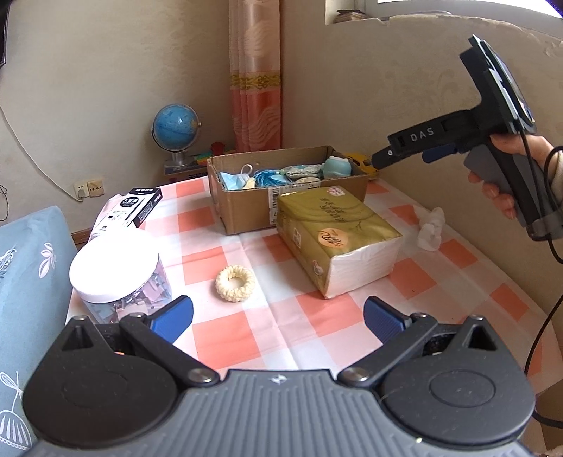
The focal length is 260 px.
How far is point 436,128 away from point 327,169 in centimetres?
23.5

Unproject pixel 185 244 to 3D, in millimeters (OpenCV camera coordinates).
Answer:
(-127, 12, 346)

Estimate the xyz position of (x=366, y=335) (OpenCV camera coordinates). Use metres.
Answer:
(0.084, 0.095, 0.227)

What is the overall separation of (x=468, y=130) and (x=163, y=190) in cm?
49.9

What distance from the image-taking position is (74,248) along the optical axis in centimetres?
70.6

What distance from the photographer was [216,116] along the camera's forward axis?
1.181m

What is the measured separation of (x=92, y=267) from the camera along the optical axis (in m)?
0.203

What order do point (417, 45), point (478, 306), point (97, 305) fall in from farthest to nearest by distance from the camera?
point (417, 45)
point (478, 306)
point (97, 305)

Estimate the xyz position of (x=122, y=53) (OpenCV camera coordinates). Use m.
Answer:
(-0.708, -0.832, 0.815)

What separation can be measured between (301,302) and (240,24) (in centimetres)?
90.9

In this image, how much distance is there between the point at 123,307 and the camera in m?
0.204

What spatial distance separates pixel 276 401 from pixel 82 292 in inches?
8.42

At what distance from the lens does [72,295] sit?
0.252 metres

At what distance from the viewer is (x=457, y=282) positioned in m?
0.274

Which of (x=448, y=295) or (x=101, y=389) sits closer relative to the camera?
(x=101, y=389)

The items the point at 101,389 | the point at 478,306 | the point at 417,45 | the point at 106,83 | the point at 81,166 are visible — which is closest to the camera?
the point at 101,389

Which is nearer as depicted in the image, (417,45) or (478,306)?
(478,306)

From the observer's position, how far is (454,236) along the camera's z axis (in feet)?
1.160

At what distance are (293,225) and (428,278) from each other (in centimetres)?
18.0

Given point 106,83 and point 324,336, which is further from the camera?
point 106,83

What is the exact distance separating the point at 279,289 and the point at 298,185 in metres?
0.143

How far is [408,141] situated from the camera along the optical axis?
0.197m

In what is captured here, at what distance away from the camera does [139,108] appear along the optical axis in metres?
1.002
